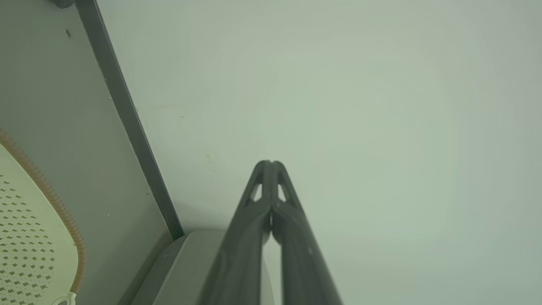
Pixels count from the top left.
If you measured straight from the pale wall @ (x=402, y=91) to pixel (x=385, y=26) with a ruler, what would you get in centimetres? -> 14cm
Which has the larger depth value, the pale wall @ (x=402, y=91) or pixel (x=34, y=230)? -> the pale wall @ (x=402, y=91)
Range to pixel (x=65, y=227) in centimetres? -> 37cm
